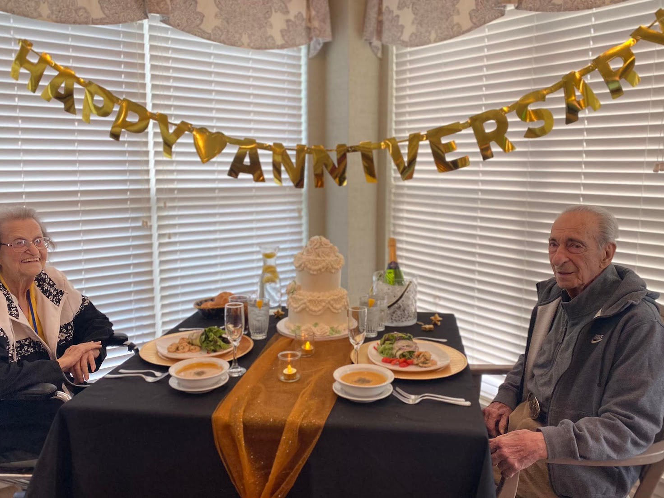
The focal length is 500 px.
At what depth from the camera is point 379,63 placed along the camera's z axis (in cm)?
305

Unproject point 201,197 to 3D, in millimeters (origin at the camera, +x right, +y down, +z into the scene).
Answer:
(-760, -298, 2890)

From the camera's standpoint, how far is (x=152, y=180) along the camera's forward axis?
2719 mm

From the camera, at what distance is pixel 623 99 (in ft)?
6.64

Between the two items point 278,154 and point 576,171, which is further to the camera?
point 576,171

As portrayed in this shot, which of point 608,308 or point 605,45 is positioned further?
point 605,45

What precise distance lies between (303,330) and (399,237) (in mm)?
1557

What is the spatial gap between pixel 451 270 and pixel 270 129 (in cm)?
140

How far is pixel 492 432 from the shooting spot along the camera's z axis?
169cm

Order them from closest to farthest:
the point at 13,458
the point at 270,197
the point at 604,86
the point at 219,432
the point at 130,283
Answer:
1. the point at 219,432
2. the point at 13,458
3. the point at 604,86
4. the point at 130,283
5. the point at 270,197

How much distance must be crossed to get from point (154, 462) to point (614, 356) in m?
1.30

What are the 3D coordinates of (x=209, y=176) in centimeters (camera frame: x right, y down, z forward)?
(-72, -42, 291)

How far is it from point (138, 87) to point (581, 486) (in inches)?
102

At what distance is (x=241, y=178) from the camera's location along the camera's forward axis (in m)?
3.04

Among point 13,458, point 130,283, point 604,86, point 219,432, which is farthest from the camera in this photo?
point 130,283

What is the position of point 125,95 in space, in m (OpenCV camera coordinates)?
(-1.08, -0.80, 2.58)

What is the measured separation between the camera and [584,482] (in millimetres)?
1404

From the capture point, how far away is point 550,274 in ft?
7.65

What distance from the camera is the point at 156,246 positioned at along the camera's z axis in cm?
275

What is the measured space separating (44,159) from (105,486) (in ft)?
5.42

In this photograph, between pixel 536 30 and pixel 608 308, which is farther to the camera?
pixel 536 30

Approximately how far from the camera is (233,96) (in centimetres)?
292

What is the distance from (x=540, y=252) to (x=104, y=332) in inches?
77.2
